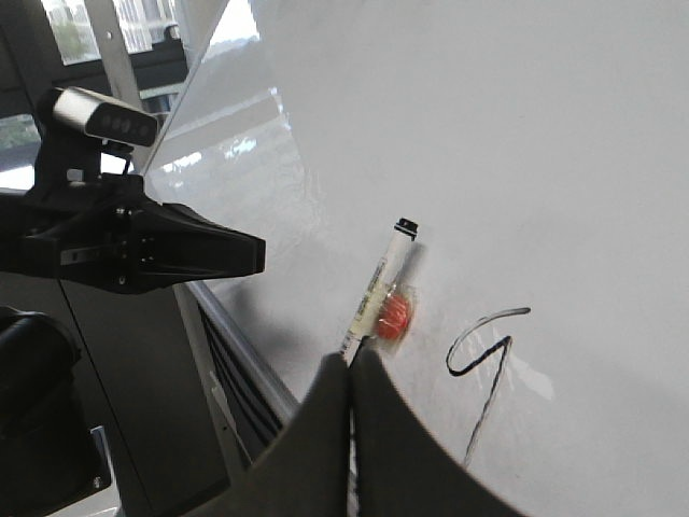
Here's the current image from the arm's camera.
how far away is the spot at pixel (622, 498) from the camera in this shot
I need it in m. about 0.221 m
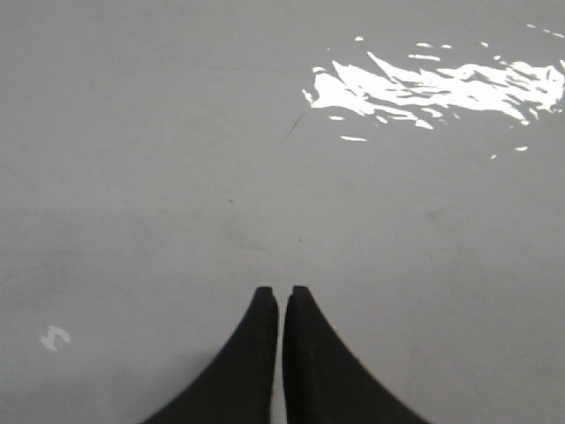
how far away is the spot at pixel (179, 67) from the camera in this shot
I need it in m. about 0.180 m
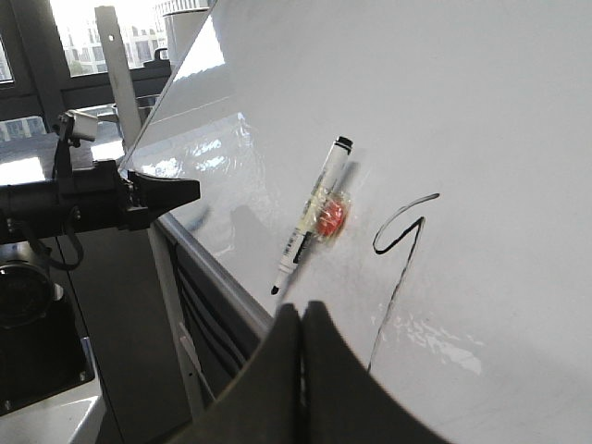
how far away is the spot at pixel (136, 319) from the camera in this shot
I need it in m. about 1.111 m
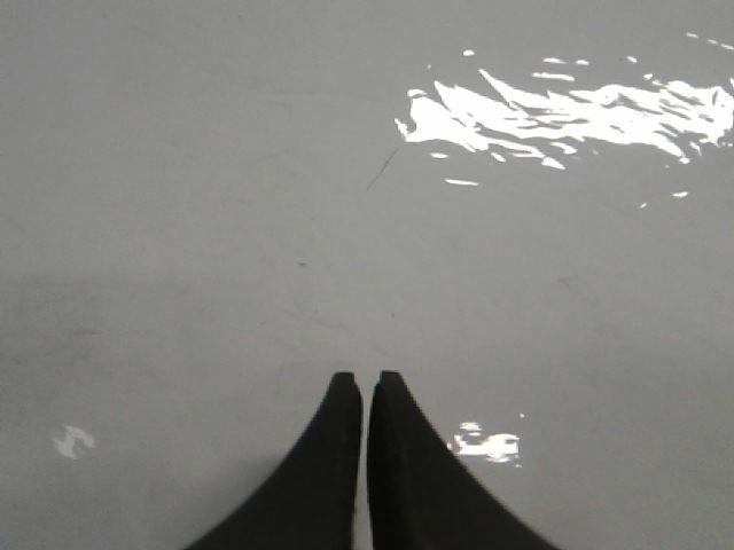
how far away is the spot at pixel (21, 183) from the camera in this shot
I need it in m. about 0.171 m
